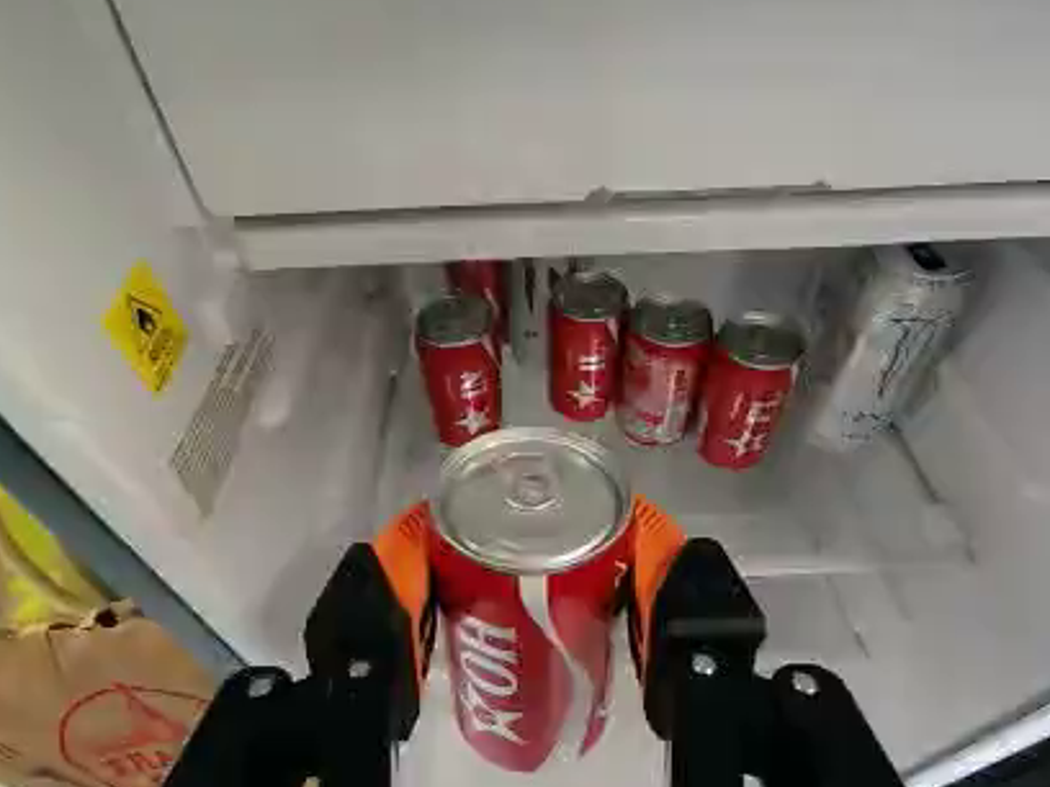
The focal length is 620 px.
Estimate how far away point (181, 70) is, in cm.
16.7
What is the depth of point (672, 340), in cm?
38.2
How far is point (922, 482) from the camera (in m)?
0.413
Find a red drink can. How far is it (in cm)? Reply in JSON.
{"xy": [670, 333], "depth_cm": 38.4}
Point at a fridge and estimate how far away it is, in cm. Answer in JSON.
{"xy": [253, 50], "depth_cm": 16.5}
